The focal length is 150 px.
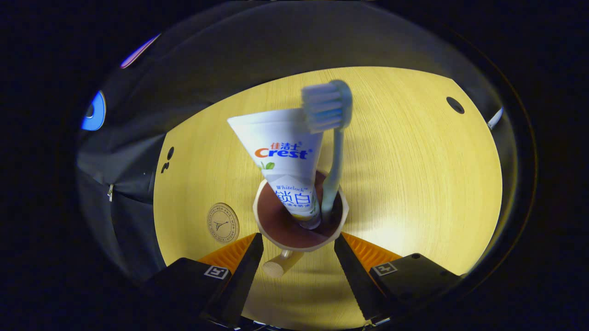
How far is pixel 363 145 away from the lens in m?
0.207

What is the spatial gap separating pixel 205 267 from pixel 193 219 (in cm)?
30.3

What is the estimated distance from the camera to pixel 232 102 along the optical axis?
334 millimetres

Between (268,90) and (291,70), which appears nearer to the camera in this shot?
(291,70)

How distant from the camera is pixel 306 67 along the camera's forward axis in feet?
0.818

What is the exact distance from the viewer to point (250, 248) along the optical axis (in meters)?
0.107

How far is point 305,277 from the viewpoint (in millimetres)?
178

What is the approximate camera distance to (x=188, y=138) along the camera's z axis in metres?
0.371

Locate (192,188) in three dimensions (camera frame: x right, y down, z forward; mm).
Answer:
(-261, 54, 307)

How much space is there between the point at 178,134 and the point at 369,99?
1.992 feet

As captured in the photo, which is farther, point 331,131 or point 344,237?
point 331,131

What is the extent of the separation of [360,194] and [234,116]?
12.88 inches

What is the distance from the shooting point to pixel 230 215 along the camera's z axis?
0.811 ft

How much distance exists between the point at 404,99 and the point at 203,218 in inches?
20.02

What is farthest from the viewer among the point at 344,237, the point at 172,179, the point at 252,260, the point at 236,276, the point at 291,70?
the point at 172,179

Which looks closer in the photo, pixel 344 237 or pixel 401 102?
pixel 344 237

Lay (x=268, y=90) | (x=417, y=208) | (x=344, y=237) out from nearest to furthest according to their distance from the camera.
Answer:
(x=344, y=237), (x=417, y=208), (x=268, y=90)

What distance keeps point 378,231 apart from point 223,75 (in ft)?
1.413

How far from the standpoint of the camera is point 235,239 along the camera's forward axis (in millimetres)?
232

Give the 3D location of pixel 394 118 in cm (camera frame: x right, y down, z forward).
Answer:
(17.0, -9.8, 19.8)

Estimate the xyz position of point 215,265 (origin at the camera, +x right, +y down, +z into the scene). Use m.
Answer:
(-0.057, 0.077, 0.072)

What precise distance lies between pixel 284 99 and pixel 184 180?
35.3 cm

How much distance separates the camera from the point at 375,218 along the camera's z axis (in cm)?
17.5
